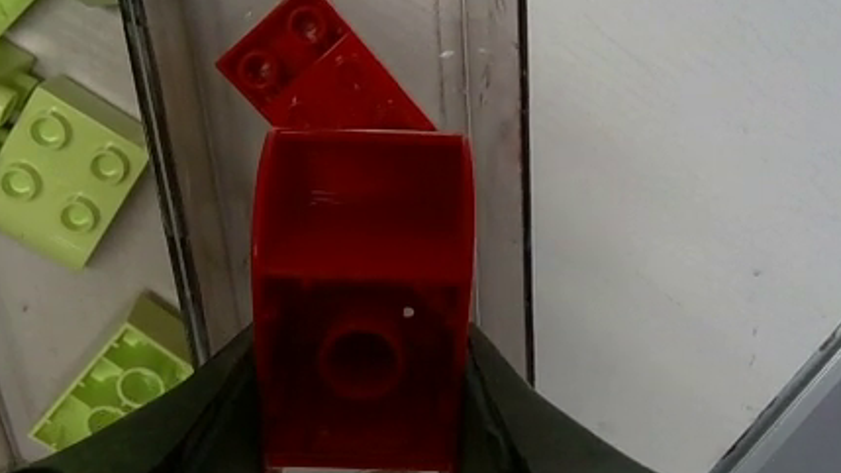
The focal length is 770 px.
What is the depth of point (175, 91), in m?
0.194
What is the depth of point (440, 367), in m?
0.134
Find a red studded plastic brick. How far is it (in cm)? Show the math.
Pixel: (365, 234)
Edges: (351, 468), (369, 131)
Size in pixels = sqrt((369 - 351)^2 + (468 - 131)^2) = 337 px
True size ≈ 5.8 cm
Depth = focal length * true size / size in pixels = 770 * 5.8 / 337 = 13.3 cm
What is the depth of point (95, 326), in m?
0.235
